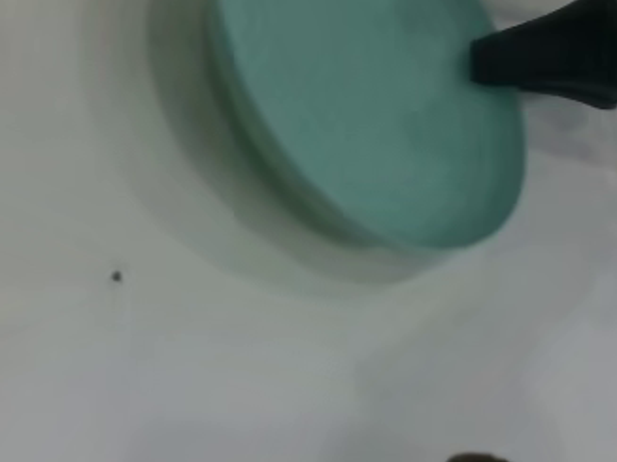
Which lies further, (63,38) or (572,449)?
(572,449)

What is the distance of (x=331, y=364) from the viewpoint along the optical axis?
479 mm

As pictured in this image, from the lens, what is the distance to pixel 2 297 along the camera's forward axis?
41.1cm

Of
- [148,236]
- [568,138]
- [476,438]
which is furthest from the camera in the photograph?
[568,138]

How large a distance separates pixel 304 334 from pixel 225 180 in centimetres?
7.4

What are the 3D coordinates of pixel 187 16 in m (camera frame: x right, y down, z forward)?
(-0.054, -0.096, 0.519)

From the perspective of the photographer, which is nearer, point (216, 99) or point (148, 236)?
point (148, 236)

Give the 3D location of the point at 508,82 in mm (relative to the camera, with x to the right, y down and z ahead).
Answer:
(97, -73, 576)

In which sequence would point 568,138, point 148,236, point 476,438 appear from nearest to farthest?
point 148,236 → point 476,438 → point 568,138

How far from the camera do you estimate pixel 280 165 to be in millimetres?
480

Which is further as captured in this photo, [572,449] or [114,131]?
[572,449]

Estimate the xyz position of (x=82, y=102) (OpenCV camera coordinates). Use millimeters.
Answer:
(-92, -52, 467)

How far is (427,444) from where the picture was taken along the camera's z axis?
48.9cm

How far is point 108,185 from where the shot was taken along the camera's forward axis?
0.457m

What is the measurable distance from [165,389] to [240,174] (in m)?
0.109

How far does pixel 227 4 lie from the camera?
1.688 feet

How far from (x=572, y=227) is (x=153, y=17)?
0.243 m

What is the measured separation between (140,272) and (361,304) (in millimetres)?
105

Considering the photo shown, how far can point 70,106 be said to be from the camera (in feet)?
1.519

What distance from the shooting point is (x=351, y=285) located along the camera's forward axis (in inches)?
19.85

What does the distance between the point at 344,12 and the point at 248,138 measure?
0.315 ft

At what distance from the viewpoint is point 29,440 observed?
39.3cm

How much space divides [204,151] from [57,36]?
0.077 metres
